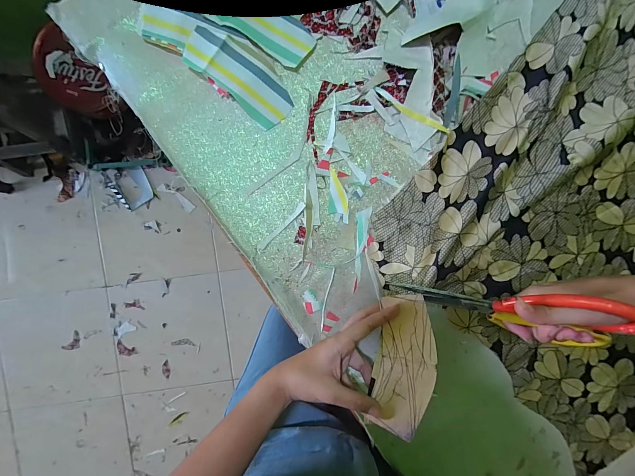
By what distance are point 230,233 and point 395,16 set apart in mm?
325

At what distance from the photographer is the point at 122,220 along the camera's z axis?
1.097 m

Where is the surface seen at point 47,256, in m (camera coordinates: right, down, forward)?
(-0.979, 0.068, 1.098)

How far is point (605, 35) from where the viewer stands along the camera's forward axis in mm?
357

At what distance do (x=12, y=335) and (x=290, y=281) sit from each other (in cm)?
134.9

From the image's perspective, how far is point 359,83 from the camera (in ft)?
1.190

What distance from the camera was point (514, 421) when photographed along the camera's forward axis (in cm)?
38.4

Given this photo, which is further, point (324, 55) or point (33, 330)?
point (33, 330)

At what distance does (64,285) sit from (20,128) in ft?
1.871

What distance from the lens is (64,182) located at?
42.21 inches

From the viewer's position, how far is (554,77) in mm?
350

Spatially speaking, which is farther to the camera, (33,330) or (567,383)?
(33,330)

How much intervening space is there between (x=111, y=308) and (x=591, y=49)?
4.588 feet

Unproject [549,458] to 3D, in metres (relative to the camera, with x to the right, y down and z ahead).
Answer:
(0.297, 0.281, 0.387)

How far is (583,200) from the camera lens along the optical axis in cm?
37.3

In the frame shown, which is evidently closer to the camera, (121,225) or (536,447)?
(536,447)

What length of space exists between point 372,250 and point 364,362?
12.7 cm

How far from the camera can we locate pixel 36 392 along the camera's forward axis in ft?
3.513

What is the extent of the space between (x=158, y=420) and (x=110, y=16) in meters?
1.240

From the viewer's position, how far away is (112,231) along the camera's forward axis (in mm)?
1103

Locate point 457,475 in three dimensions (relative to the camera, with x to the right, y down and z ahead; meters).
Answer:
(0.178, 0.300, 0.383)
